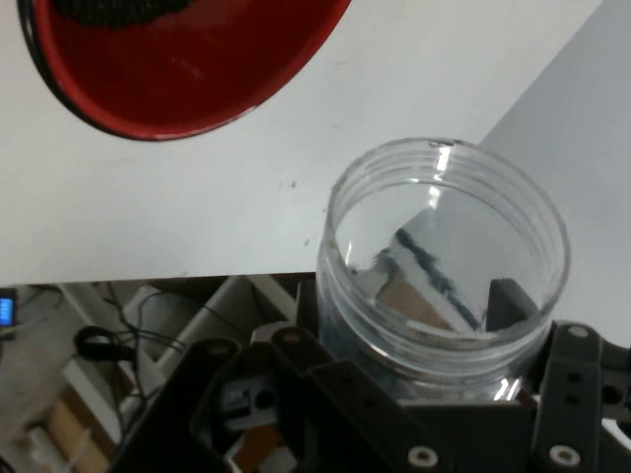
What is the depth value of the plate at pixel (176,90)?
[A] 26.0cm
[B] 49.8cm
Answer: A
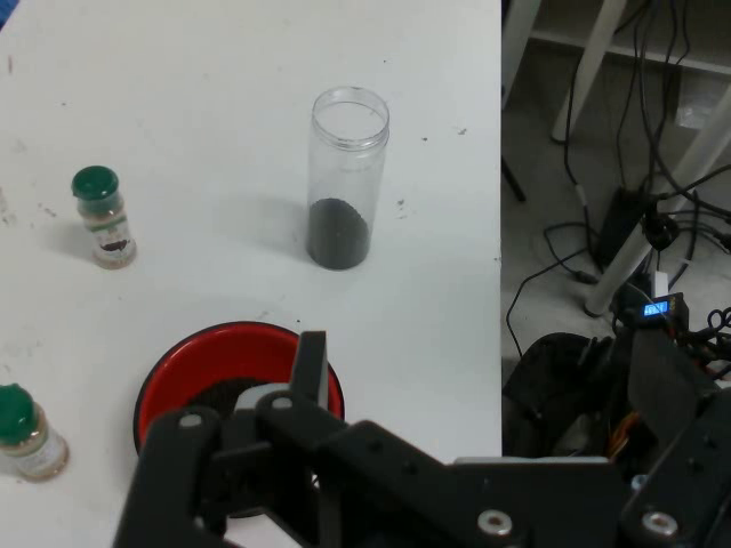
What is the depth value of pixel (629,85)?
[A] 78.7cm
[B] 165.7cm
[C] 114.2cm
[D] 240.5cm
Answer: B
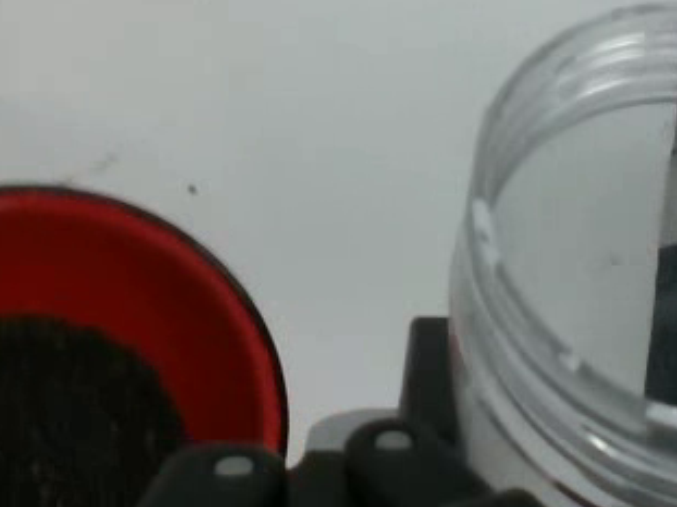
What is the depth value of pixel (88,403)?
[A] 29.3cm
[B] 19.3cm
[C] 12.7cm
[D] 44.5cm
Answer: D
